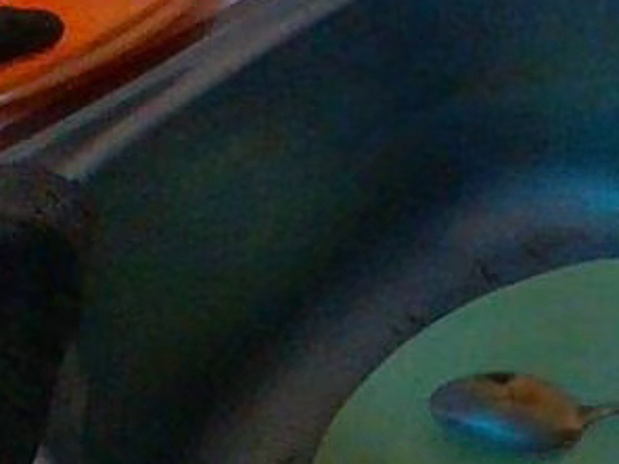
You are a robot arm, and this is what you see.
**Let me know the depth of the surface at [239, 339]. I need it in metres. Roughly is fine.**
It's 0.37 m away.

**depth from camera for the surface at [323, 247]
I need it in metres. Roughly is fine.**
Estimated at 0.40 m.

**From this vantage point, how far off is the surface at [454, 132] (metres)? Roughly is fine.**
About 0.43 m.

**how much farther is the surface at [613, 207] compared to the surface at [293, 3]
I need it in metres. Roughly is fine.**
Around 0.08 m deeper.

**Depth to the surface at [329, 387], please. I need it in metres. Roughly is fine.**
Looks like 0.39 m.

